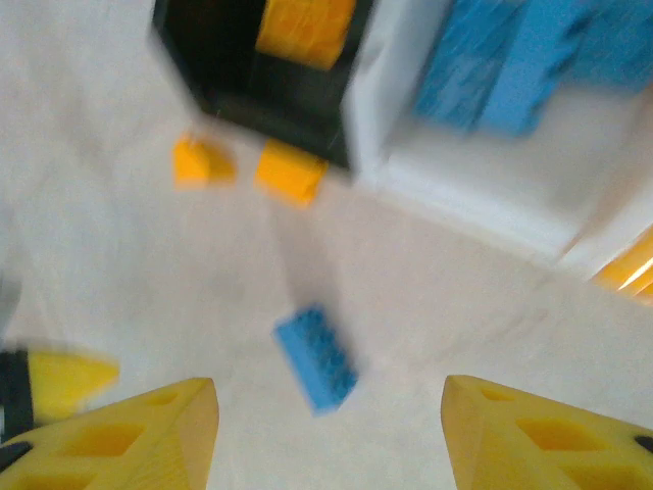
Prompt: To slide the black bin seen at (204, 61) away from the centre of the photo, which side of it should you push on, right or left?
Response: right

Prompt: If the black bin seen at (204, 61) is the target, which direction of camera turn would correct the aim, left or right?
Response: left

